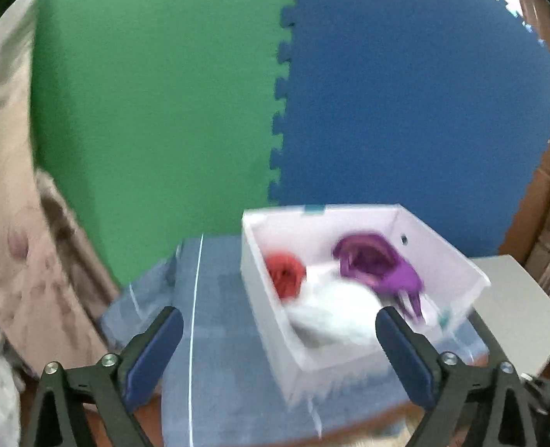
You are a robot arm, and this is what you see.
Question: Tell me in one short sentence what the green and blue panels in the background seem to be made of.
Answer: They seem to be made of foam, like interlocking floor mats.

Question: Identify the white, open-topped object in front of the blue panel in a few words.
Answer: A white box or bin

Question: Give me the depth of the blue cloth @ (227, 365).
Answer: 9.5 in

Question: Between the spot at pixel (194, 104) and the spot at pixel (138, 198), how much farther out is the latter?
Answer: 3.0 in

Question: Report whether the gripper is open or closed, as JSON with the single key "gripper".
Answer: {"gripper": "open"}

Question: How much greater is the camera distance to the spot at pixel (242, 410) than to the spot at pixel (291, 345)?
Answer: 1.3 in

